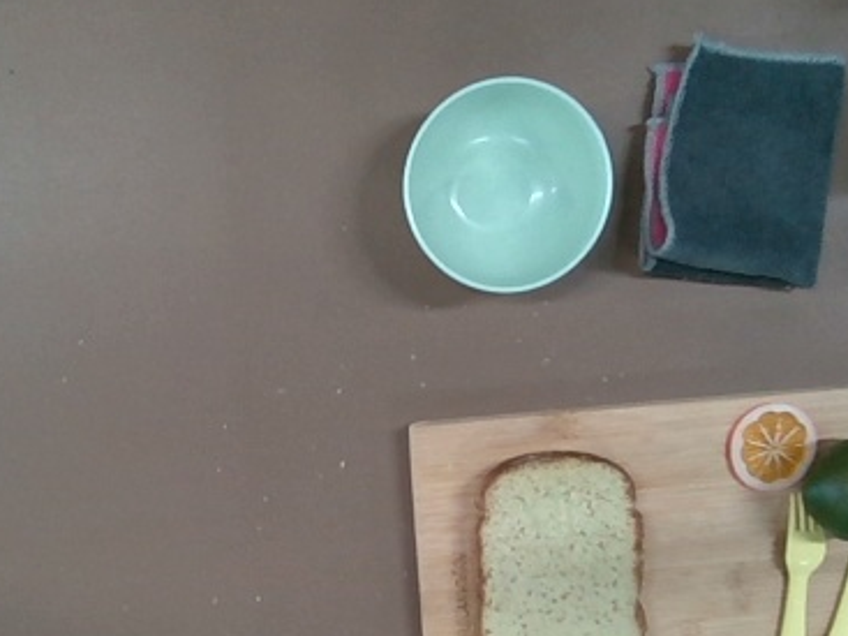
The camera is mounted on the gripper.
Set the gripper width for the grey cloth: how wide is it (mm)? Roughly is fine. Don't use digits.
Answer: one hundred seventeen millimetres
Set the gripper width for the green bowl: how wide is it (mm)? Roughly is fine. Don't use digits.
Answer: one hundred twenty millimetres
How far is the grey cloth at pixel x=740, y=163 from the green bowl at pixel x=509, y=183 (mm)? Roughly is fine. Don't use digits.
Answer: one hundred forty-two millimetres
